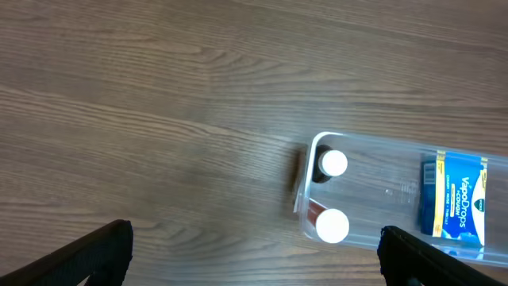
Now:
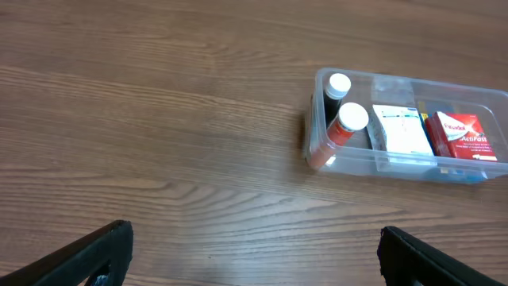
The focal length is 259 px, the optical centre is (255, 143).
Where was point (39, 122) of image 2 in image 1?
[31, 153]
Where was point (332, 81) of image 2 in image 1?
[328, 162]
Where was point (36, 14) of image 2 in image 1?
[1, 4]
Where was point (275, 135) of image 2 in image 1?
[268, 175]
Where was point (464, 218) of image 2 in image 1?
hidden
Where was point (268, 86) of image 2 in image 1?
[268, 111]
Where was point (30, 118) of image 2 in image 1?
[22, 148]
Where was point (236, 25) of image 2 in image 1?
[237, 16]
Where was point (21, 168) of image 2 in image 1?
[24, 203]
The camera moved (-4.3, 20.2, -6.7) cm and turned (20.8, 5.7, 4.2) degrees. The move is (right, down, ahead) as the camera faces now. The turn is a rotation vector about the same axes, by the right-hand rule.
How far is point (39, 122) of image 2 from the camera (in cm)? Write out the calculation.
Same point in image 1: (31, 153)
Lens distortion: small
Without the rotation = (31, 153) rotated by (-20.8, -5.7, -4.2) degrees = (-41, 282)
Parallax in y = 282 − 122 = 160 px
Pixels from centre = 282 − 143 = 139 px
Depth = (focal length × move down − pixels from centre × move ahead) ÷ parallax = (259 × 20.2 − 139 × (-6.7)) ÷ 160 = (5231.8 − (-931.3)) ÷ 160 = 6163.1 ÷ 160 = 38.5 cm
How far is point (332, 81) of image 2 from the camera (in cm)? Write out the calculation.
Same point in image 1: (328, 162)
Lens distortion: small
Without the rotation = (328, 162) rotated by (-20.8, -5.7, -4.2) degrees = (311, 257)
Parallax in y = 257 − 81 = 176 px
Pixels from centre = 257 − 143 = 114 px
Depth = (focal length × move down − pixels from centre × move ahead) ÷ parallax = (259 × 20.2 − 114 × (-6.7)) ÷ 176 = (5231.8 − (-763.8)) ÷ 176 = 5995.6 ÷ 176 = 34.1 cm
